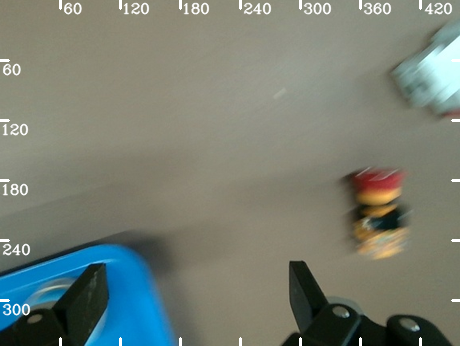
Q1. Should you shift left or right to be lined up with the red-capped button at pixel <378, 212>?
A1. right

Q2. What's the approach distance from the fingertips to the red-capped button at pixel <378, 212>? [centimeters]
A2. 11.7

